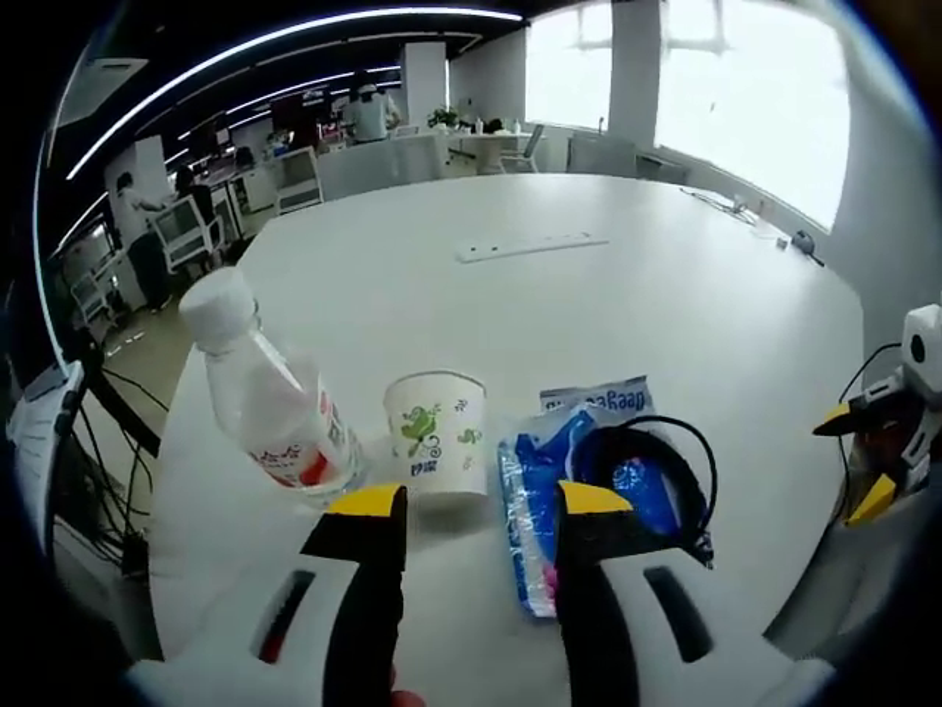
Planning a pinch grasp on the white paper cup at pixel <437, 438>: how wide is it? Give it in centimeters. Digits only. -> 5.9
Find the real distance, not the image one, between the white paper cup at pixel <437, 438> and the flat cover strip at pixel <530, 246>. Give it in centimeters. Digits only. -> 40.1
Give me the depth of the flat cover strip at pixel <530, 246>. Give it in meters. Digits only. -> 0.489
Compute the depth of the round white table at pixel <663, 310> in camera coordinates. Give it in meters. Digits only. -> 0.367
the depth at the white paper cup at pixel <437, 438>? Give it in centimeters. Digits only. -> 17.3
